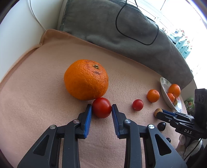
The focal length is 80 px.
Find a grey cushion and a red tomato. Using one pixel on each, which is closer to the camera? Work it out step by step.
Grey cushion: pixel (97, 23), depth ~ 20.5 cm
Red tomato: pixel (101, 107), depth ~ 11.0 cm
Depths: 11.0 < 20.5
Closer to the camera: red tomato
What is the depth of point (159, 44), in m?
0.209
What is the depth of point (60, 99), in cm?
11.3
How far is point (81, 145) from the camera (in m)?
0.082
